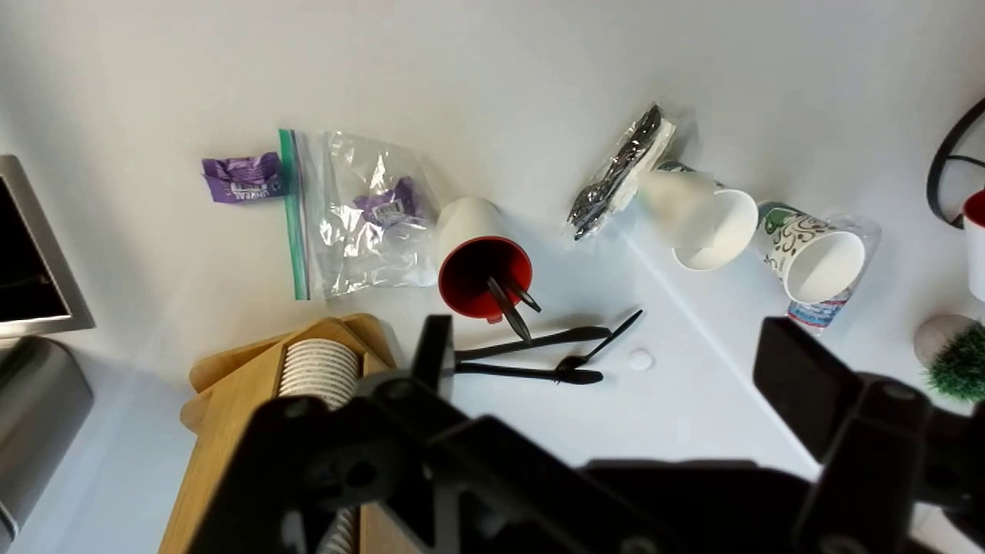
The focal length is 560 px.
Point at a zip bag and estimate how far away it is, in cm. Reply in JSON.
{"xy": [339, 253], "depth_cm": 59.2}
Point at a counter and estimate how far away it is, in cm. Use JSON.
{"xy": [676, 416], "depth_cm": 83.9}
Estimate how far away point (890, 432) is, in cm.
9.6
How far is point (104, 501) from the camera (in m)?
0.724
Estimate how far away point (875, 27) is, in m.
0.578
